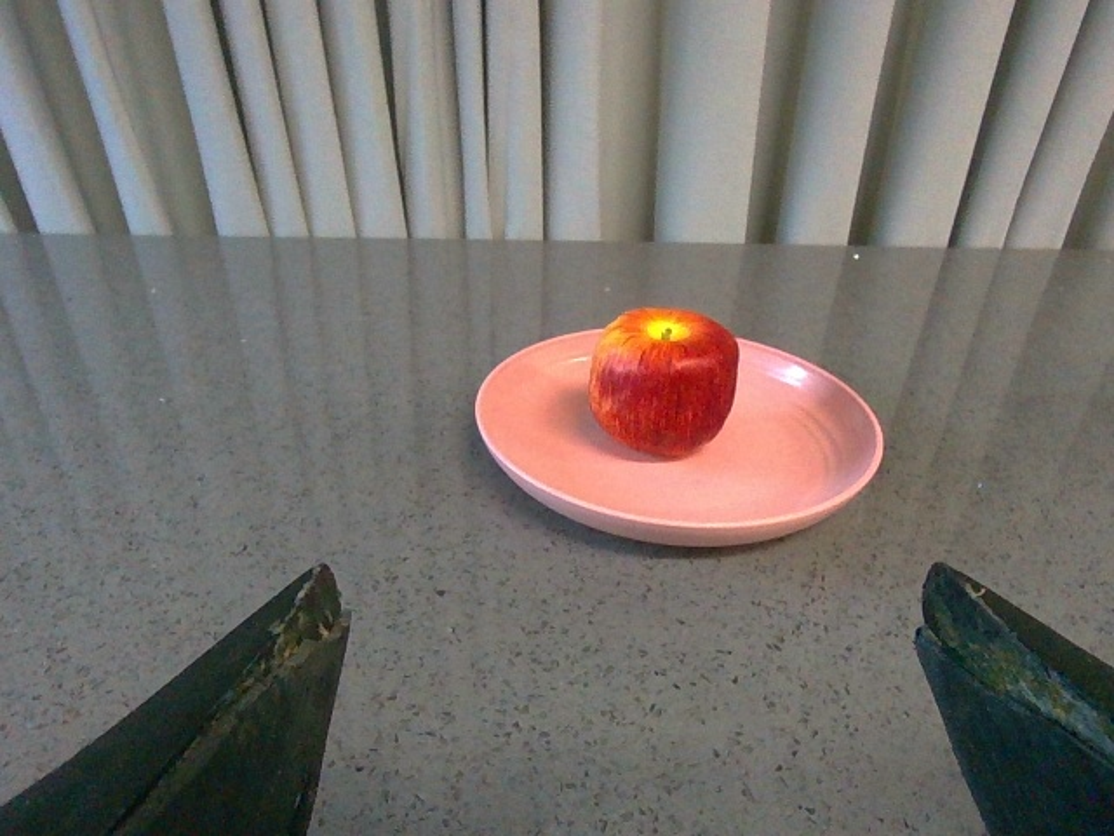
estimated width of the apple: 6.7 centimeters.
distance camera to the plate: 34.1 centimeters.
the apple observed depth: 30.7 centimeters.
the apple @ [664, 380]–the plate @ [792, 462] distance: 8.6 centimeters.
